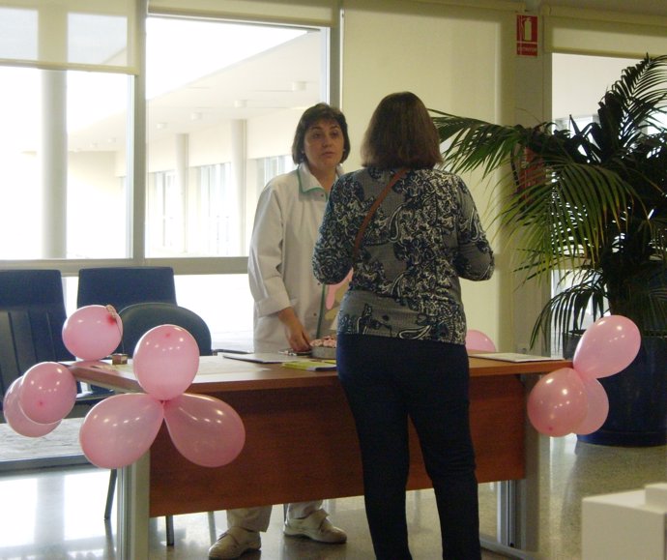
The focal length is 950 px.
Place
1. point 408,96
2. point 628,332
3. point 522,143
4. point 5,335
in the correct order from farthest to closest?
1. point 522,143
2. point 5,335
3. point 628,332
4. point 408,96

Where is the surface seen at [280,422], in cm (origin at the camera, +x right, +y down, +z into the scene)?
(-15, 41, 271)

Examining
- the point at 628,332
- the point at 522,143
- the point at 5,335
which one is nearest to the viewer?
the point at 628,332

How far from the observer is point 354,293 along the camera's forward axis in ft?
7.79

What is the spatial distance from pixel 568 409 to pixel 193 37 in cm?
347

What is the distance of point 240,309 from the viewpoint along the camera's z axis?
5.81 metres

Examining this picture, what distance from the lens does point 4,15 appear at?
473cm

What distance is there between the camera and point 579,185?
446 centimetres

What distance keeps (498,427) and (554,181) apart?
2021mm

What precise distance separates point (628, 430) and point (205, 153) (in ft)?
9.55

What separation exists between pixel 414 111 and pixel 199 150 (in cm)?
346

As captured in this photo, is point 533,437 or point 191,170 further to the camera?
point 191,170

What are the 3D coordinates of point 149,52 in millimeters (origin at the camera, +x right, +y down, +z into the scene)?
(-1005, -1240, 5168)

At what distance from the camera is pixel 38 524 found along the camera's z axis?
139 inches

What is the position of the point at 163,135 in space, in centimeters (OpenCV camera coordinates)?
(-95, -80, 529)

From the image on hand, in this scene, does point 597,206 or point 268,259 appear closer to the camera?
point 268,259

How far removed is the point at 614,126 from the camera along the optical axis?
500cm

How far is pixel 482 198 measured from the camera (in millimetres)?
5914

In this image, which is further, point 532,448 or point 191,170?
point 191,170

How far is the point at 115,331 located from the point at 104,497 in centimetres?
145

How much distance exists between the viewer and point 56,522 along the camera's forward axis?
355 cm

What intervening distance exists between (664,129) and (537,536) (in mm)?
2725

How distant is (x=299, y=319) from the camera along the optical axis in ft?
10.2
